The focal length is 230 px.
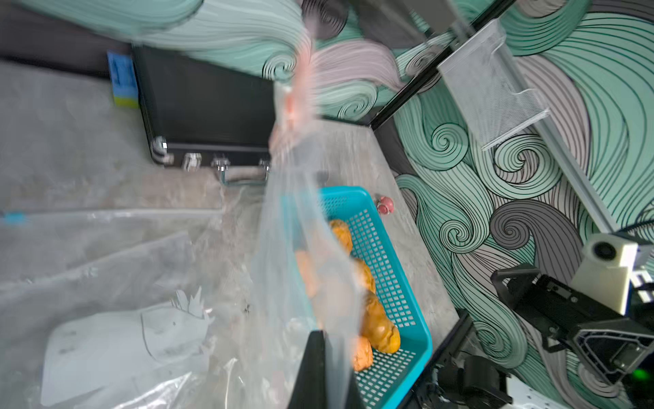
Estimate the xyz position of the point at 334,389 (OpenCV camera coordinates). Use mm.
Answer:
(3, 48, 65)

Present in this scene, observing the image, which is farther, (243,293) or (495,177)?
(495,177)

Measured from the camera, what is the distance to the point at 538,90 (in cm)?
59.9

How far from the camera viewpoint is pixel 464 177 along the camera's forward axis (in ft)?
2.442

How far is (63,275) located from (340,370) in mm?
390

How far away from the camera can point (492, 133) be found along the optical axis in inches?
24.06

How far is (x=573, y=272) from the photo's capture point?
1.962 feet

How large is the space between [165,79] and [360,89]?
1.791 feet

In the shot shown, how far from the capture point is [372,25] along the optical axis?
557mm

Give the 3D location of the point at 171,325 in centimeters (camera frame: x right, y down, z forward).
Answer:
(-21.3, 15.3, 32.1)

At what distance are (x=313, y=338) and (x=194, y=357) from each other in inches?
13.03

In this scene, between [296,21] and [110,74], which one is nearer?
[110,74]

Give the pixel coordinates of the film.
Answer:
(300, 219)

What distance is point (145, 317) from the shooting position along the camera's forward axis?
30.8 cm

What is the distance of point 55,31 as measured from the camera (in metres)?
0.346

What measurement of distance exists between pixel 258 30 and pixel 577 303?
66.0 centimetres

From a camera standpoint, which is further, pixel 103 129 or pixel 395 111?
pixel 395 111

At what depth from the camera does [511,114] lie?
0.578m
